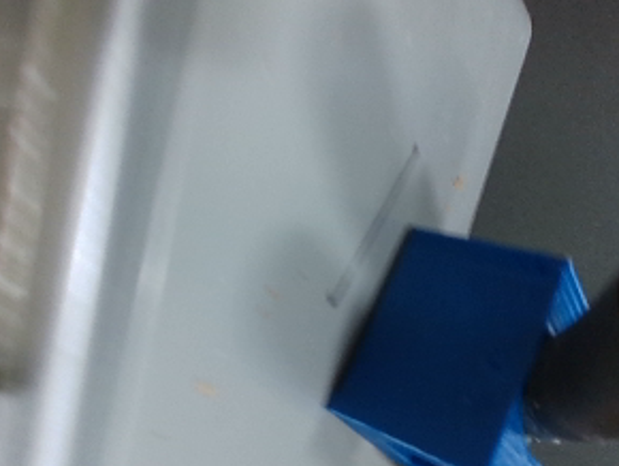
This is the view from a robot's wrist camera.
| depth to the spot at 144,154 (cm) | 7 |
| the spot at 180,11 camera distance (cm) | 7 |
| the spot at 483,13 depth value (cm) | 17 |
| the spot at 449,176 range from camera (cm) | 18 |
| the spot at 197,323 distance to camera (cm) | 9 |
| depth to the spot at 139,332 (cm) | 8 |
